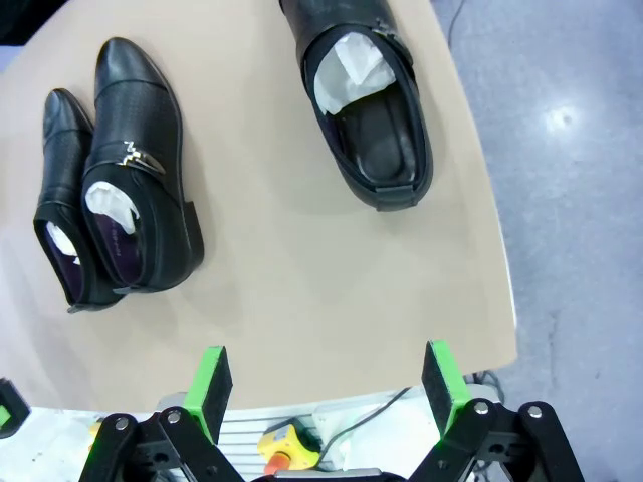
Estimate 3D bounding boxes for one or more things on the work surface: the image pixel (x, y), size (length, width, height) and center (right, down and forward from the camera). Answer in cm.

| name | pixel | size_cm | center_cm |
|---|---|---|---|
| black leather shoe | [142, 225] | [25.7, 8.4, 9.4] | [-18.1, -8.6, 30.8] |

